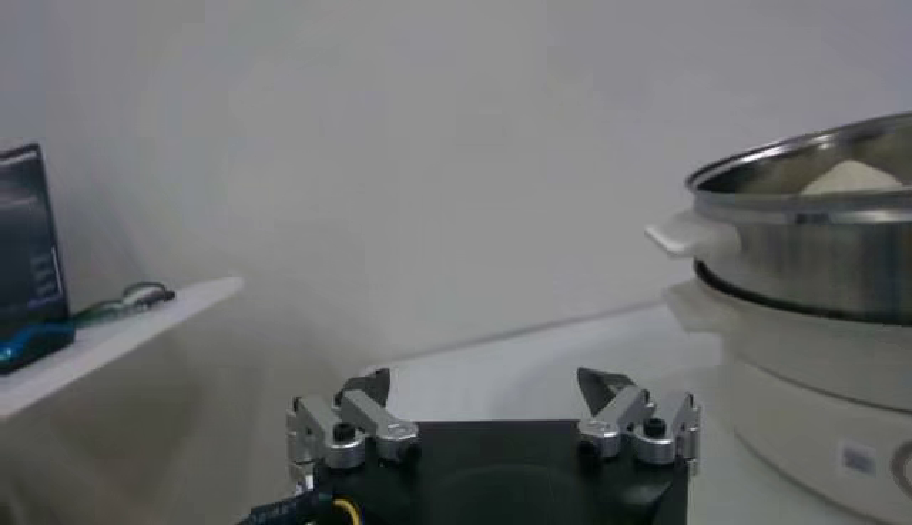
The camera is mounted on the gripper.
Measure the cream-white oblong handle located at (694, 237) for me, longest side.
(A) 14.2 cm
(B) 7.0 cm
B

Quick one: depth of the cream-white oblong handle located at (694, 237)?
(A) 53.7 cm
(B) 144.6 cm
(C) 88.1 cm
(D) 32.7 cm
D

